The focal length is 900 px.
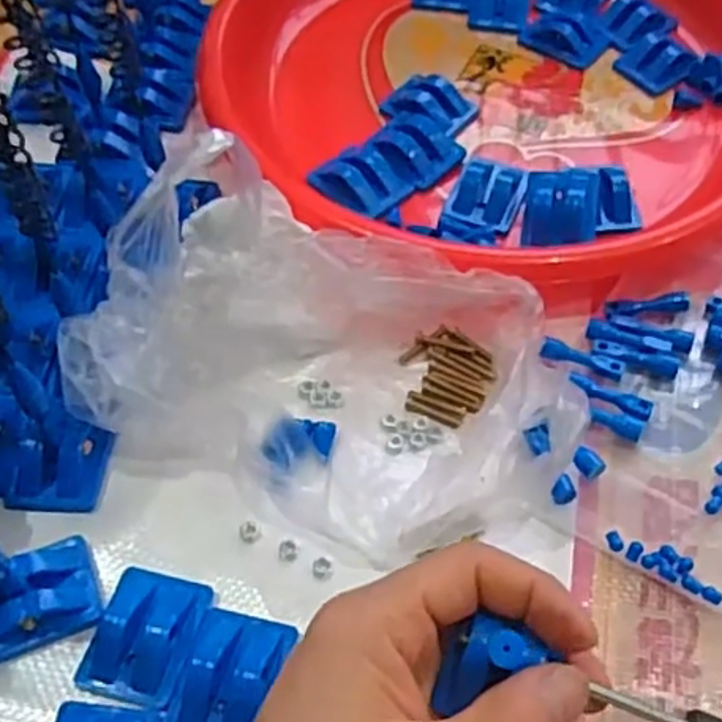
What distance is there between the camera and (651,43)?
487 millimetres

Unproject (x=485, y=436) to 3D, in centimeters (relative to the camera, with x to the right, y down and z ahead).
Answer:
(4.8, 2.9, 33.8)

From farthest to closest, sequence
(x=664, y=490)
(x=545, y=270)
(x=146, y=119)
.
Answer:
1. (x=146, y=119)
2. (x=545, y=270)
3. (x=664, y=490)

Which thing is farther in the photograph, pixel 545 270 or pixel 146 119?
pixel 146 119

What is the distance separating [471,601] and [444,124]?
27.7cm

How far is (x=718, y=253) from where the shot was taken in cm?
41.5

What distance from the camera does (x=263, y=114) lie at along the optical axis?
464mm

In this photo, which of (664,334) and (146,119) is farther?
(146,119)

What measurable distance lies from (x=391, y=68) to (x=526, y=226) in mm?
144

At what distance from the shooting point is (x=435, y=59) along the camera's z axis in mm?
505

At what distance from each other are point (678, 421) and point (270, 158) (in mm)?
228

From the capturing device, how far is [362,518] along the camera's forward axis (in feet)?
1.129

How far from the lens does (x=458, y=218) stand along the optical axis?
428 millimetres

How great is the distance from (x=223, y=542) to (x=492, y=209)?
0.655ft

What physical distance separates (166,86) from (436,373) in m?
0.232

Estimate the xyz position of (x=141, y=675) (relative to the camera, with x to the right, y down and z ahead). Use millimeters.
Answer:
(-74, 106, 311)

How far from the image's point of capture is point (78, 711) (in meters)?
0.307

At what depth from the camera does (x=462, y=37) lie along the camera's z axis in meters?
0.517

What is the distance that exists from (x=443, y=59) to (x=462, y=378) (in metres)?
0.215

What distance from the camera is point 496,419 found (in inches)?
13.29

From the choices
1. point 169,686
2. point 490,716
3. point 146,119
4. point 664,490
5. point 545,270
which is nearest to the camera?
point 490,716

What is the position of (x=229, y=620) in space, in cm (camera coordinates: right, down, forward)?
(-4.6, 9.2, 32.5)

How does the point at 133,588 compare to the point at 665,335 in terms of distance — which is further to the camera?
the point at 665,335
